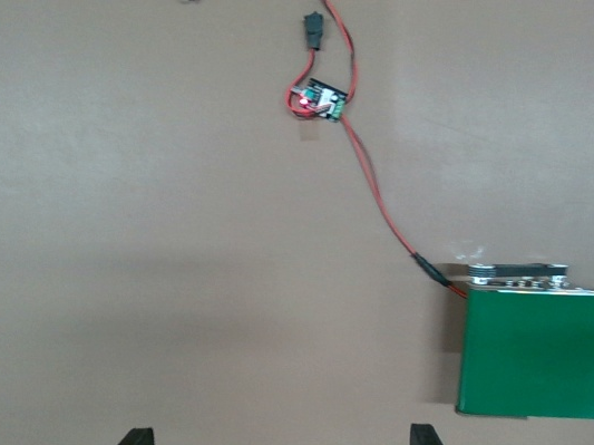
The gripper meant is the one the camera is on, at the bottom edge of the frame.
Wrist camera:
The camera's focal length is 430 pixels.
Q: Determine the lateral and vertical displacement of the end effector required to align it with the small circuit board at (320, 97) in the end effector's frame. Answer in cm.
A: 1.9 cm to the right, then 23.6 cm up.
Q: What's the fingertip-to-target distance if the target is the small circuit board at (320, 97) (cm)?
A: Approximately 43.2 cm.
